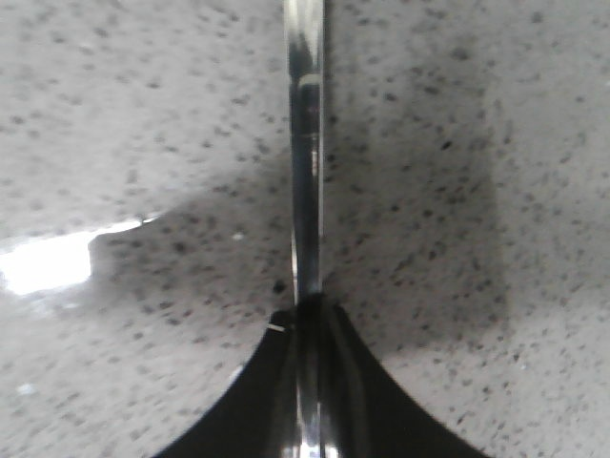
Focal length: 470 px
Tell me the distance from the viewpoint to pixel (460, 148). About 0.117 meters.
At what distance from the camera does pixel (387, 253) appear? It's about 0.123 meters away.
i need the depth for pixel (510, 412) Its depth is about 0.140 meters.
